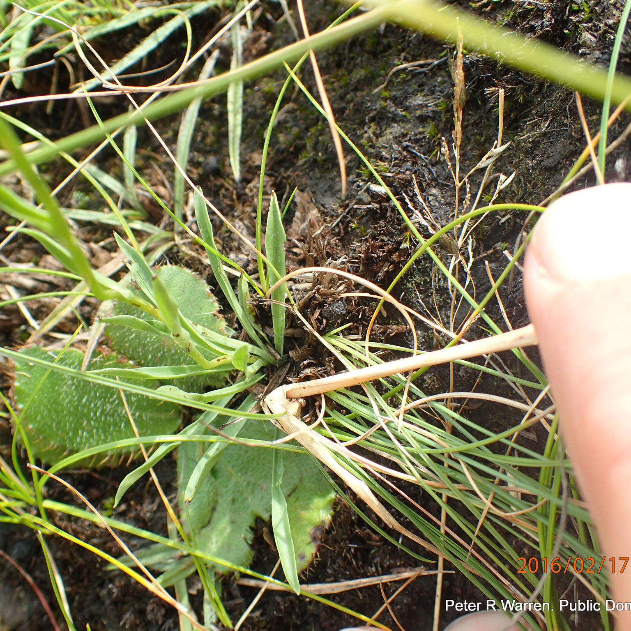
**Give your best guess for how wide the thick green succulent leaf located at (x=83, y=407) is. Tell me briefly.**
Roughly 1.4 cm.

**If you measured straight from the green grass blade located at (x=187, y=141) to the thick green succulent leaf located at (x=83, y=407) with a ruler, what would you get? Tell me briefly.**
I'd say 3.8 cm.

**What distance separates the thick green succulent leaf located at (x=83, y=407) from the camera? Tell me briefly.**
Looks like 6.9 cm.

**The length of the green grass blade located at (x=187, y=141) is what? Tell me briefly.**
Roughly 2.5 cm at its longest.

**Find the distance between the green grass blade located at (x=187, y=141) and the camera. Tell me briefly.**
7.7 cm or so.

